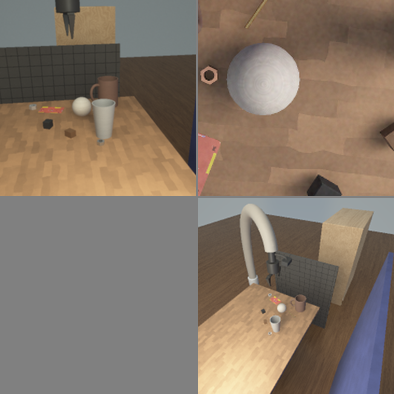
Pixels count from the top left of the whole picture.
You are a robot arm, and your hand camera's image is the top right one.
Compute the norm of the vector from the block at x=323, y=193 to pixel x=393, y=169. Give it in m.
0.082 meters
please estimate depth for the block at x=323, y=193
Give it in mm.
405 millimeters
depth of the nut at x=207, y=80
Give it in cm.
39.1 centimeters
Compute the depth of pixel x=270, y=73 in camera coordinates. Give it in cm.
33.9 centimeters
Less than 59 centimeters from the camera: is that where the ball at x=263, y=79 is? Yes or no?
yes
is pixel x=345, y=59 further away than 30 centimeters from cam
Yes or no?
yes
